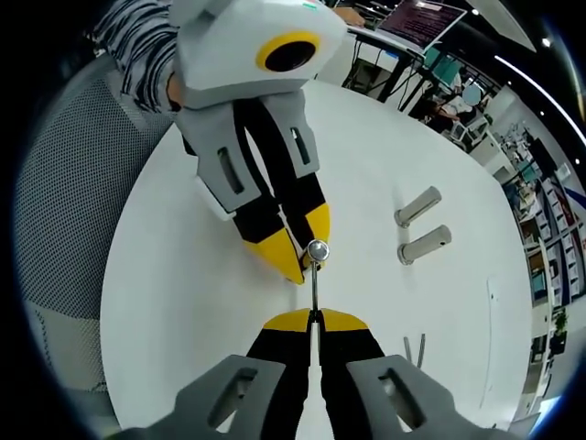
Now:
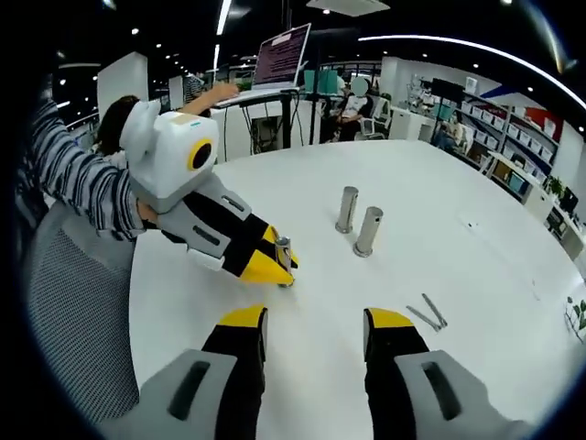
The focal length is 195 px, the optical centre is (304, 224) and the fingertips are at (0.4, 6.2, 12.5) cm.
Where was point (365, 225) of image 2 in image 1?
[426, 239]
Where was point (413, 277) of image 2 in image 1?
[425, 313]
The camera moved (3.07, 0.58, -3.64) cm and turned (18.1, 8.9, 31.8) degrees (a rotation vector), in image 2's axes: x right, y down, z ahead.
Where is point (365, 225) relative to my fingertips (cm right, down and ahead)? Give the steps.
Match in image 1: (426, 239)
Lens distortion: too large to triangulate
Depth by eye ≈ 22.0 cm
Right of the camera ≈ 7.1 cm
Down from the camera ≈ 0.1 cm
Offset = (right, down, depth) - fingertips = (7.1, 0.1, 22.0) - (0.4, 6.2, 12.5) = (6.7, -6.1, 9.5) cm
Between the fingers? no
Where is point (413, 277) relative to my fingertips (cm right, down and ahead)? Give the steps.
Match in image 1: (425, 313)
Lens distortion: too large to triangulate
Depth by eye ≈ 21.3 cm
Right of the camera ≈ 13.8 cm
Down from the camera ≈ 6.7 cm
Offset = (right, down, depth) - fingertips = (13.8, 6.7, 21.3) - (0.4, 6.2, 12.5) = (13.4, 0.5, 8.8) cm
Between the fingers? no
